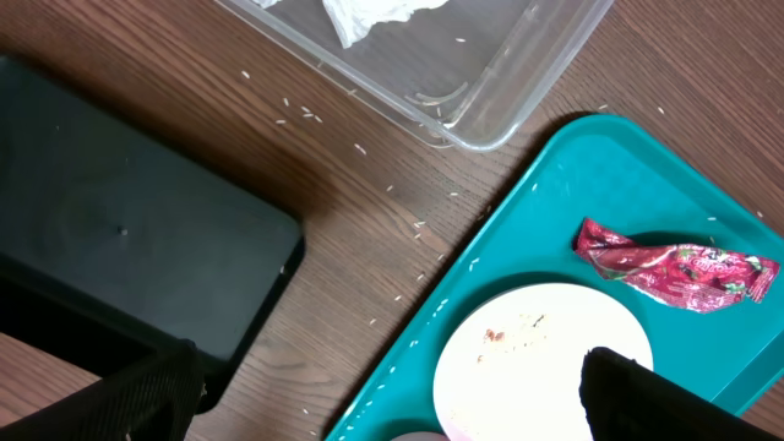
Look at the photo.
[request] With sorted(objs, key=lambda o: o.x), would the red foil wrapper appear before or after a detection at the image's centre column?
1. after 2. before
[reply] 1.
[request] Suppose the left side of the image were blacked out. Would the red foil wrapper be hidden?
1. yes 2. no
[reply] 2.
